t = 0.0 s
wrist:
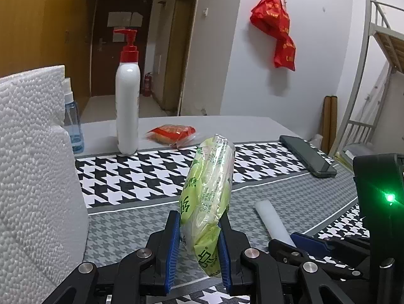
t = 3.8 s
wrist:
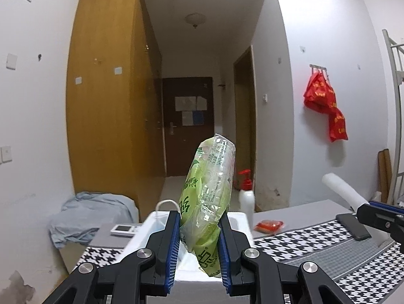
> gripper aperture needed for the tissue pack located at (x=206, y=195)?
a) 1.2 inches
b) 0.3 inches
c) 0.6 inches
a
